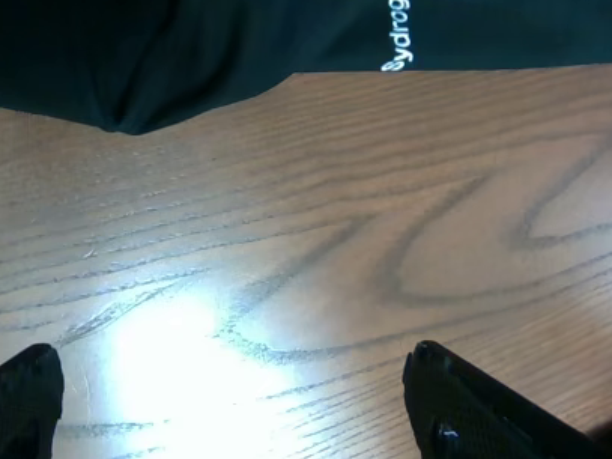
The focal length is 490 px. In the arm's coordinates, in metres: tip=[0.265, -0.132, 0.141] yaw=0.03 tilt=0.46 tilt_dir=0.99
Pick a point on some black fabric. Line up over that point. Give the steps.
Black fabric: pixel (109, 26)
Going straight down, the gripper lands at: (147, 237)
Offset right in the picture: about -0.018 m
Offset up in the picture: about 0.096 m
Picture right, in the arm's axes = (cos(yaw), sin(yaw)) = (cos(0.03), sin(0.03)) = (1.000, 0.030)
Picture up, in the arm's axes = (-sin(yaw), cos(yaw)) = (-0.030, 1.000)
Move = offset right * picture right + offset up * picture up = -0.018 * (1.000, 0.030) + 0.096 * (-0.030, 1.000) = (-0.021, 0.095) m
Target = tip + move = (0.265, -0.132) + (-0.021, 0.095) = (0.244, -0.037) m
Length of the move = sqrt((-0.021)^2 + 0.095^2) = 0.097 m
Already lined up (within 0.02 m)? 0.097 >= 0.02, so no
